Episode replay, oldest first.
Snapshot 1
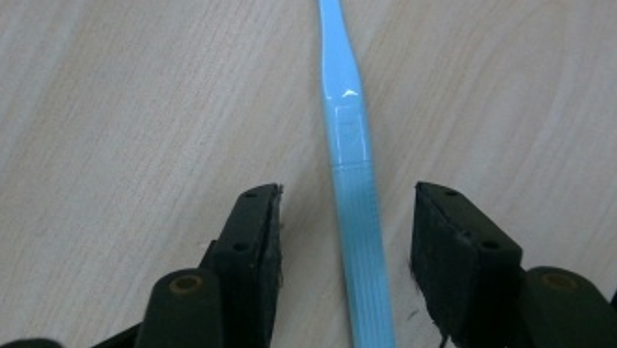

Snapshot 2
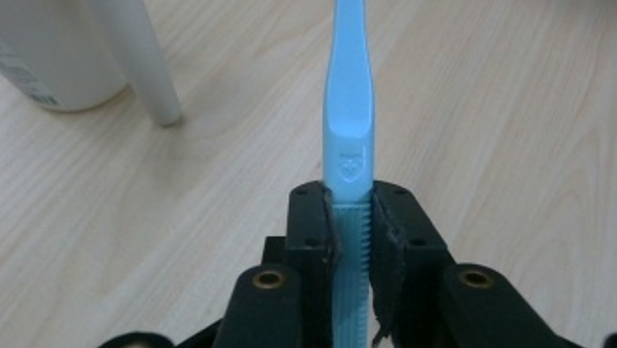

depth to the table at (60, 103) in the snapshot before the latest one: 12.2 centimetres
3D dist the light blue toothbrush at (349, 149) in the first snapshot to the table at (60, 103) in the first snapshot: 8.7 centimetres
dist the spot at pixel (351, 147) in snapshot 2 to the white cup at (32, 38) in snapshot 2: 16.6 centimetres
